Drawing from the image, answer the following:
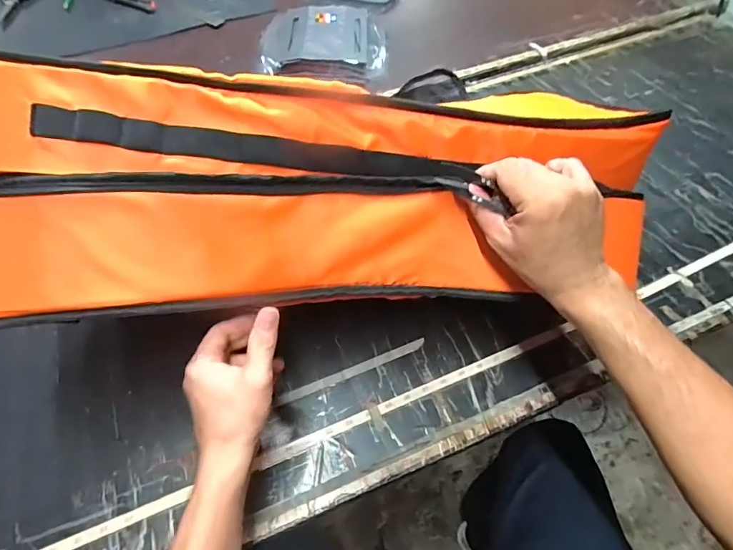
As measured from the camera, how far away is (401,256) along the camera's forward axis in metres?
0.44

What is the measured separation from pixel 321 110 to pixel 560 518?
58.6 cm

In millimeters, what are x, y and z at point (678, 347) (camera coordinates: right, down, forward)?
(239, 56, 350)

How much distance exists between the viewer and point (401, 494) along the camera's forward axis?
1.17m

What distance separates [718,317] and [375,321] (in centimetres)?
44.4

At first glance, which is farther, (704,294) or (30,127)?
(704,294)

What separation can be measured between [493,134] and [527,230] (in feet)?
0.34

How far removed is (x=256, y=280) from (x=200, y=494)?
18.2cm

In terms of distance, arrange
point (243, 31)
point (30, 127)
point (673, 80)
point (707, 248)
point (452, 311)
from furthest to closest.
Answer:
point (243, 31), point (673, 80), point (707, 248), point (452, 311), point (30, 127)

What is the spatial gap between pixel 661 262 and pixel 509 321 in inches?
10.11

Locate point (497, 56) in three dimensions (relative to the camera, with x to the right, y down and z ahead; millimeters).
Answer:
(273, -460, 941)

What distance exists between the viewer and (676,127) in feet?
2.66

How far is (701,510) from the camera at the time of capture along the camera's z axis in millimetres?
333

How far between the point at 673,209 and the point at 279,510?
707 millimetres

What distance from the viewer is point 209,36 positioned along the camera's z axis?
0.98 metres

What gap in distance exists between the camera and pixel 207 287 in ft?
1.26

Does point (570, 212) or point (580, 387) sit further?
point (580, 387)

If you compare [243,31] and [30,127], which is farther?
[243,31]

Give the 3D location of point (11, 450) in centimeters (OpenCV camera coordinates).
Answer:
(-41.4, 20.4, 49.1)

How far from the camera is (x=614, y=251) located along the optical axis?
1.633ft

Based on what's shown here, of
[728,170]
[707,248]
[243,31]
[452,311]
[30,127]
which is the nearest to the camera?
[30,127]

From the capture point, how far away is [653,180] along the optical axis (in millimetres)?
748

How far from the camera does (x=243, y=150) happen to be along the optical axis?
39.1cm
